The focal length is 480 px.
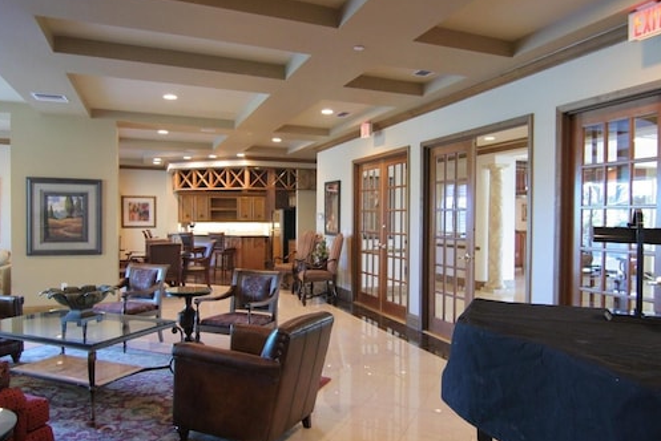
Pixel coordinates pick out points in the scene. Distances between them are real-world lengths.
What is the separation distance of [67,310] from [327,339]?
2819 mm

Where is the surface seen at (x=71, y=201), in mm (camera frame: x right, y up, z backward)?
(-3624, 270, -6767)

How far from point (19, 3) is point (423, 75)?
3529mm

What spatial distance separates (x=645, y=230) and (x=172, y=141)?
8826mm

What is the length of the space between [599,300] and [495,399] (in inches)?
88.7

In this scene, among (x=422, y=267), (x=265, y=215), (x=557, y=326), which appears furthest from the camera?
(x=265, y=215)

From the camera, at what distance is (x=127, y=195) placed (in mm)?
12670

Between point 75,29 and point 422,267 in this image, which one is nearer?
point 75,29

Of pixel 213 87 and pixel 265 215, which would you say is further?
pixel 265 215

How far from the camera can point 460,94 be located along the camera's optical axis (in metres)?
5.06

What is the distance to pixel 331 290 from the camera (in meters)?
8.01

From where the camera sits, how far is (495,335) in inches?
73.6

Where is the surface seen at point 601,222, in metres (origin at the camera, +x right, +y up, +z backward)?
(2.07, -0.01, -3.58)

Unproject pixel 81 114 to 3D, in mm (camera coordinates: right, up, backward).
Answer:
(-3410, 1452, -6645)

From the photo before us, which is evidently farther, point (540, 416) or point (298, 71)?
point (298, 71)

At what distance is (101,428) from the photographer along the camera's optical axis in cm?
317

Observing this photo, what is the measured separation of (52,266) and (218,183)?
5.45 meters

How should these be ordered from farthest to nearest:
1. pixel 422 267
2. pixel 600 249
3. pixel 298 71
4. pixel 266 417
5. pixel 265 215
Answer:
1. pixel 265 215
2. pixel 422 267
3. pixel 298 71
4. pixel 600 249
5. pixel 266 417

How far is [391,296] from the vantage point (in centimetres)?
674

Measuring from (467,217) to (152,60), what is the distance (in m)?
3.52

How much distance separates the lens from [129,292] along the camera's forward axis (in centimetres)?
529

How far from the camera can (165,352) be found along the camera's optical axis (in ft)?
16.3

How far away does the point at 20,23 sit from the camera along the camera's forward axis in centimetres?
342
